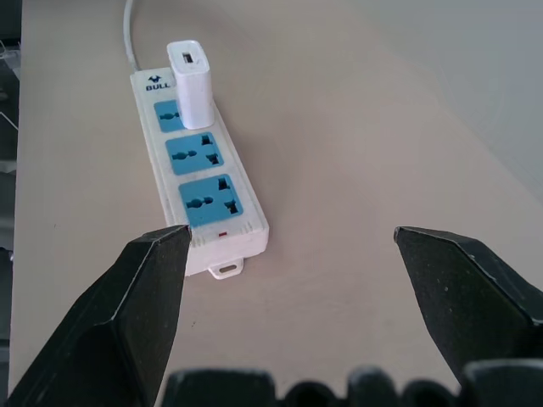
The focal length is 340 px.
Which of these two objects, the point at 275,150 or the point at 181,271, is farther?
the point at 275,150

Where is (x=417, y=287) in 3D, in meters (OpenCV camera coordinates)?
(0.041, 0.023, 0.091)

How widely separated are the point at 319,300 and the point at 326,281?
0.014 meters

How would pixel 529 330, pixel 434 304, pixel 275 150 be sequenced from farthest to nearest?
pixel 275 150 → pixel 434 304 → pixel 529 330

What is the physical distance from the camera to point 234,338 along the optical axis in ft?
0.655

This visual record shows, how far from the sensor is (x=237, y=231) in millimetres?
202

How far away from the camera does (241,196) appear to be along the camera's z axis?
0.215 meters

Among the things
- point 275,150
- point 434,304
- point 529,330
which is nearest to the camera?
point 529,330

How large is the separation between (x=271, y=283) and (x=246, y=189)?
0.065m

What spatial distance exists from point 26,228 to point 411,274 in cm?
24.1

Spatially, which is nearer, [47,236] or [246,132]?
[47,236]

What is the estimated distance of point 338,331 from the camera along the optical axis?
0.687ft

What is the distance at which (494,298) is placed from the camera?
0.205 ft

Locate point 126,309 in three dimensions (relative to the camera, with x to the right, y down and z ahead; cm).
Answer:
(-2.5, 1.9, 6.0)

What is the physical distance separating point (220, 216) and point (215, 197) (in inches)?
0.54

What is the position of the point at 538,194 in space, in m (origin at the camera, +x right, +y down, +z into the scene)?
(0.242, -0.008, 0.294)

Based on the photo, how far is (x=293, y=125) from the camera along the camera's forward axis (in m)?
0.311

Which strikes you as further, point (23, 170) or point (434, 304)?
point (23, 170)

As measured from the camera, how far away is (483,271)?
66 millimetres

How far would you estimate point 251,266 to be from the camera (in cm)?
22.7

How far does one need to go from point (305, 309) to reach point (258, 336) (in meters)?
0.035

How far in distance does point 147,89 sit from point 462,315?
257 mm

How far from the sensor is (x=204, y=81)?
21.6cm
